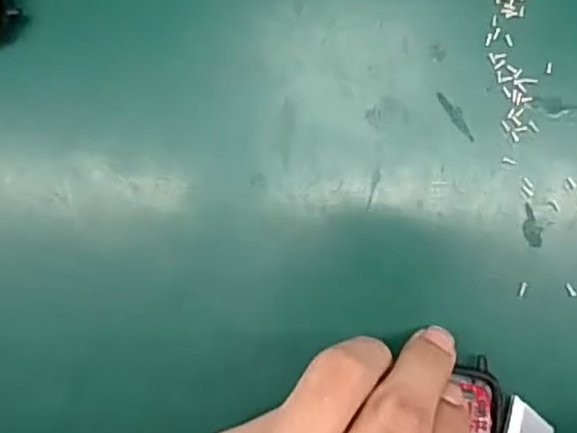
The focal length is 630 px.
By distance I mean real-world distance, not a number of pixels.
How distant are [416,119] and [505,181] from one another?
0.126 feet

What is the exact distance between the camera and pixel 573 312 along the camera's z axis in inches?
8.53

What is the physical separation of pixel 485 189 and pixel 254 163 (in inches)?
3.27

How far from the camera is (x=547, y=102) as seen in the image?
218 mm

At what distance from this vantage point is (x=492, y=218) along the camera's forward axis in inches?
8.71

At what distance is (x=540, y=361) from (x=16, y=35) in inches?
8.71

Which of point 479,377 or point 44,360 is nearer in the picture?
point 479,377

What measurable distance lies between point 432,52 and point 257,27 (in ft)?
0.219

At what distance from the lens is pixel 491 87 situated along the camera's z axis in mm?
221

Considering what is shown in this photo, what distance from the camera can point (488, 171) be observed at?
22.1 cm

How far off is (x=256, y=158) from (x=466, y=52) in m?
0.087

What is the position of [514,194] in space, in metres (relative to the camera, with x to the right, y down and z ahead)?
(0.080, -0.008, 0.220)

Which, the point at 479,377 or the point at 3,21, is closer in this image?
the point at 479,377

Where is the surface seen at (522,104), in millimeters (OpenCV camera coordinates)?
(85, -40, 219)

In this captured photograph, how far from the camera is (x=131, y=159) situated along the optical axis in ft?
0.778

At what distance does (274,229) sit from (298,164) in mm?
24

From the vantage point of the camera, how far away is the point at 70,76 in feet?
0.782

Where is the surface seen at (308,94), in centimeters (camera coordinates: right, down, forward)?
(0.8, -4.5, 22.8)

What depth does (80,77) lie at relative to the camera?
23.8 cm

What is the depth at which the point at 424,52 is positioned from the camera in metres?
0.225
